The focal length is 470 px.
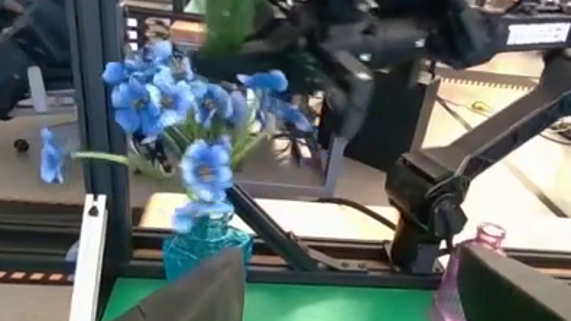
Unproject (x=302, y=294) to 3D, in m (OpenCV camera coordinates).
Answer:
(0.020, 0.155, 0.532)

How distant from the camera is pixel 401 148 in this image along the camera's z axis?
100.00 inches

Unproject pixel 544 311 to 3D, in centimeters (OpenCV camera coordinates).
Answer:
(4.1, 2.4, 7.1)

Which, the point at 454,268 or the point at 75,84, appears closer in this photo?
the point at 75,84

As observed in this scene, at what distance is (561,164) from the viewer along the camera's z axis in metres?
3.163

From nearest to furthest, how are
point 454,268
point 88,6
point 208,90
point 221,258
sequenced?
point 221,258 → point 208,90 → point 88,6 → point 454,268

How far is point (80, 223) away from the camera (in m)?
0.561

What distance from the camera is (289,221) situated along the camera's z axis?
645mm

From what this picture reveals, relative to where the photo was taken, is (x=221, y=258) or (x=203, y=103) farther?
(x=203, y=103)

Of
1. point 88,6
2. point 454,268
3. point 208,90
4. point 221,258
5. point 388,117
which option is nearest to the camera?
point 221,258

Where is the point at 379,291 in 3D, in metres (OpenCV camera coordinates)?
(0.114, 0.158, 0.552)

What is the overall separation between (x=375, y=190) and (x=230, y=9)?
209.9 centimetres

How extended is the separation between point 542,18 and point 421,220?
0.794ft

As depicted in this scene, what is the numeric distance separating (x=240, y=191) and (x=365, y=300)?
19.5 centimetres

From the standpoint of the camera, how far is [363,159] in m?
2.629

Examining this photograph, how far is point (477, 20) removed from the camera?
41.5 cm

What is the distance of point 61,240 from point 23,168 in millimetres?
1992

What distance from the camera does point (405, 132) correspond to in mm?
2503

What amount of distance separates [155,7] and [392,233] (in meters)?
1.491

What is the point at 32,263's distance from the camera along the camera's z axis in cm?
51.0

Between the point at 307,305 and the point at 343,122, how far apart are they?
26.3cm

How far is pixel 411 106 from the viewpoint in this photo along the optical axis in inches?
96.77

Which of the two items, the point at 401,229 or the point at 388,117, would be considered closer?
the point at 401,229
